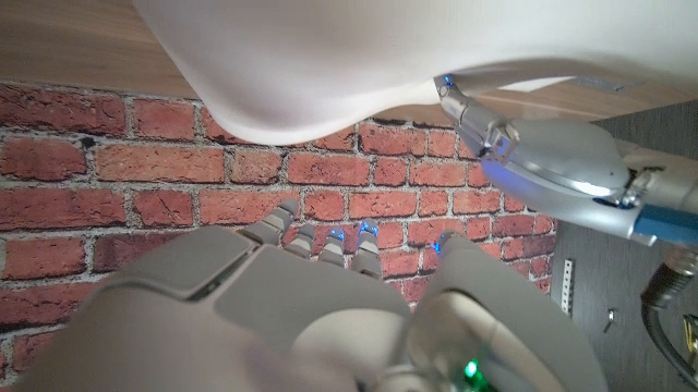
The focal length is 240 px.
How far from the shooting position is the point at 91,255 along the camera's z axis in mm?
387

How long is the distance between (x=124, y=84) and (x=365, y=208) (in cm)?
44.8

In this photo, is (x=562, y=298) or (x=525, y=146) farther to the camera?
(x=562, y=298)

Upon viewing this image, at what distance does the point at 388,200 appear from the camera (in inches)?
22.64

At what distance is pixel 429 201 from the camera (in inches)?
24.29

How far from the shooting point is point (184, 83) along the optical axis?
1.179 feet

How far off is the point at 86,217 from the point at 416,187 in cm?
61.9

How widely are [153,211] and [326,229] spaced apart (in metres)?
0.31

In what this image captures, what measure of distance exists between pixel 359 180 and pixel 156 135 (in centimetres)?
37.6

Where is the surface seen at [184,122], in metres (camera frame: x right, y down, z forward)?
(-0.294, -0.133, 0.423)

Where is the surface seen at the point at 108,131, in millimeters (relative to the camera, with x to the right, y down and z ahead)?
(-390, -108, 385)

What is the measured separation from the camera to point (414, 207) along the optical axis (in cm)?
60.2

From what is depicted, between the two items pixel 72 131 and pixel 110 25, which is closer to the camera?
pixel 110 25

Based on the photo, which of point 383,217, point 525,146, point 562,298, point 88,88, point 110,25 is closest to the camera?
point 525,146

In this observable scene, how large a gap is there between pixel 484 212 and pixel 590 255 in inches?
15.57

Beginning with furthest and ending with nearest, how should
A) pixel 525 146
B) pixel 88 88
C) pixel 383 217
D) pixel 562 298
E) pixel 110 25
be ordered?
pixel 562 298 > pixel 383 217 > pixel 88 88 > pixel 110 25 > pixel 525 146

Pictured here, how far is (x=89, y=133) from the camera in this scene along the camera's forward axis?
0.38 meters

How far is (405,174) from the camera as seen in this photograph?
587 mm

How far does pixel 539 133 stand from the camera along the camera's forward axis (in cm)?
14.6

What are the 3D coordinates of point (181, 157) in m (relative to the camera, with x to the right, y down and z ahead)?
(-0.301, -0.077, 0.424)

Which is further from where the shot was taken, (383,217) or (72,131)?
(383,217)

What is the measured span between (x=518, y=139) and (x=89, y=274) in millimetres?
592

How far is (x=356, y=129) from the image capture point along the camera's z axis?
21.06 inches
